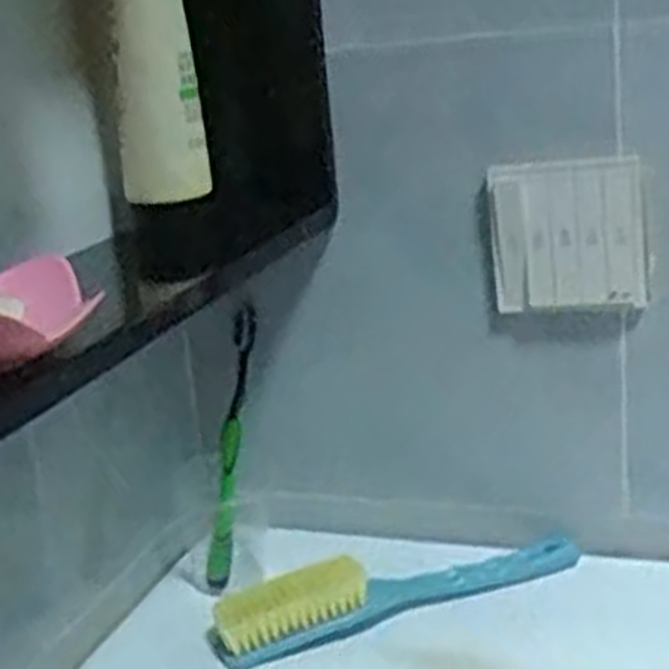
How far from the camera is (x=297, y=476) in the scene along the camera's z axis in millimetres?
726

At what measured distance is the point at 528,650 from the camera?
24.85 inches

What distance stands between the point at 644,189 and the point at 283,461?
0.277 metres

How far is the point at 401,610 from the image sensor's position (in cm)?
67.5

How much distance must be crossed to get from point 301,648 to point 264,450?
13.2 cm

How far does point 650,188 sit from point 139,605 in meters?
0.395

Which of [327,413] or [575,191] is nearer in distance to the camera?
[575,191]

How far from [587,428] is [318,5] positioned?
1.013ft

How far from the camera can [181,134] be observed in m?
0.597

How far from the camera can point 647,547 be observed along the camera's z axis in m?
0.717

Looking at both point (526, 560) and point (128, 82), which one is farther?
point (526, 560)

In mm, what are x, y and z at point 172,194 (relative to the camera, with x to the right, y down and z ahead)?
(-88, -76, 603)

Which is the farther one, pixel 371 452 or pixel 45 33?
pixel 371 452

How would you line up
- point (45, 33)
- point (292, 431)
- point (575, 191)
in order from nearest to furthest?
point (45, 33) < point (575, 191) < point (292, 431)

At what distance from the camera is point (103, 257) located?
0.627m

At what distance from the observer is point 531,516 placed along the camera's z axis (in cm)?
72.7

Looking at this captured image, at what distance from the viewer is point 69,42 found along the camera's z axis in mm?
594

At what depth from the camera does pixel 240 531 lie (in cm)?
71.4

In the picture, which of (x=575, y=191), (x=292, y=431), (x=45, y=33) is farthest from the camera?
(x=292, y=431)

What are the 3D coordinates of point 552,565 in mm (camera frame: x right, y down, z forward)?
(134, 143, 700)

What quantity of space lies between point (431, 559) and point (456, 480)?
2.18 inches

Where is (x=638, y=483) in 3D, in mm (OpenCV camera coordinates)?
(188, 92, 702)

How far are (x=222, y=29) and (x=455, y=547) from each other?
1.175ft
